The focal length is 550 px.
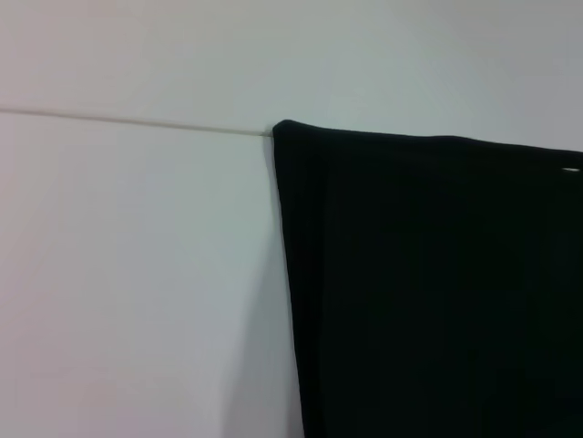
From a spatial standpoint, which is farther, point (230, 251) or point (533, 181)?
point (533, 181)

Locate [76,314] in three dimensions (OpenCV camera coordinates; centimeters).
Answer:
(-8.7, 3.9, 23.5)

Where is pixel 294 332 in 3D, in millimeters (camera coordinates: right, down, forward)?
(4, 50, 252)

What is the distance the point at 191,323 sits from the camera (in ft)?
0.80

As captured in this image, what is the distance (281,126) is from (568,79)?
0.26 meters

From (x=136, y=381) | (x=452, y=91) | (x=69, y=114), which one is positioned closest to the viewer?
(x=136, y=381)

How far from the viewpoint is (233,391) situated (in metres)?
0.23

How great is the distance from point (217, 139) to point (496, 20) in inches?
11.93

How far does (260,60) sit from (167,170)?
12.1cm

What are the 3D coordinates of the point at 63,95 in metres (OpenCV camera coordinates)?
(-0.124, -0.070, 0.312)

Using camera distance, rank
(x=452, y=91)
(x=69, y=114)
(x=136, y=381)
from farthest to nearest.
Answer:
1. (x=452, y=91)
2. (x=69, y=114)
3. (x=136, y=381)

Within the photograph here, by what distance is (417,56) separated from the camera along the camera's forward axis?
42.0 cm

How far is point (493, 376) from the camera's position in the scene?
266 millimetres

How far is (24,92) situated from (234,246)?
0.15m

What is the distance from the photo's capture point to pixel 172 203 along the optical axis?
28.2 centimetres

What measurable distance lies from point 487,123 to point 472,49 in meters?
0.09

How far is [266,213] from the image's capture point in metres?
0.29

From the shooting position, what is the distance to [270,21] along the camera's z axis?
1.321ft

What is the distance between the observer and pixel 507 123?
1.283ft

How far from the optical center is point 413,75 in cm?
40.2

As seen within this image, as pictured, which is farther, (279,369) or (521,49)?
(521,49)

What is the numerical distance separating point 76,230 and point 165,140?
0.248ft

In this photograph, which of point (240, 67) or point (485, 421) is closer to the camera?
point (485, 421)
